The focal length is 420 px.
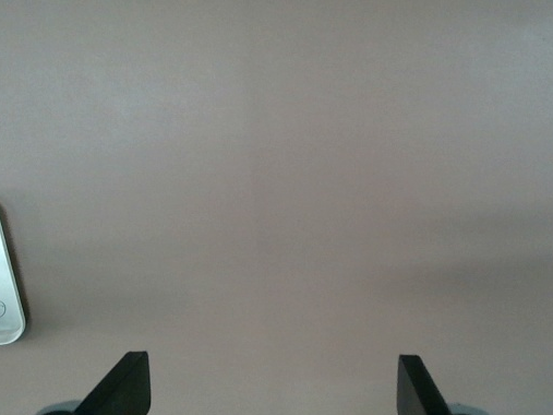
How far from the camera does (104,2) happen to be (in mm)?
552

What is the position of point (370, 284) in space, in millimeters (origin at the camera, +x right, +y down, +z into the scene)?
(131, 107, 579)

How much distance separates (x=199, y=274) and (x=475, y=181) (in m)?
0.397

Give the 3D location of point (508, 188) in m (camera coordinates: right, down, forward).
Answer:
(0.310, -0.025, 0.540)

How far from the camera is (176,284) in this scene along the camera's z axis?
60.6 centimetres

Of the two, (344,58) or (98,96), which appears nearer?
(344,58)

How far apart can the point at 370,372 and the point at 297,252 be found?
0.209 m

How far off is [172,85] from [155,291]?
11.18 inches

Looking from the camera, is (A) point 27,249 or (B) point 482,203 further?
(A) point 27,249

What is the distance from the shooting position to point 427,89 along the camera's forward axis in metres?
0.530

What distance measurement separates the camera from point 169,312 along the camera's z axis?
615 mm

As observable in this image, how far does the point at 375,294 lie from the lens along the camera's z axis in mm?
581

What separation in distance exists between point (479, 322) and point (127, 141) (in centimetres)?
54.6

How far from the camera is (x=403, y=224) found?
561 millimetres

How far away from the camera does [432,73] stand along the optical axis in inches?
20.73

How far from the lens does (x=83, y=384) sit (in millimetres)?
648

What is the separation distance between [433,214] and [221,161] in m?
0.293

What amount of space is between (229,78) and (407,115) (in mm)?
235

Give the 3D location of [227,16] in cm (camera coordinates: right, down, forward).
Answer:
(-6.1, -24.1, 54.0)

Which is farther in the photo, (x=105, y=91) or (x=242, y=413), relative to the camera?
(x=242, y=413)

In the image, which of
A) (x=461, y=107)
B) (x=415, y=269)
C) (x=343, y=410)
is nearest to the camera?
(x=461, y=107)

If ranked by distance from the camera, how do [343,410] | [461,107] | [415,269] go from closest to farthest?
[461,107] < [415,269] < [343,410]

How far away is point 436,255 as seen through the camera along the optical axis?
1.850 feet
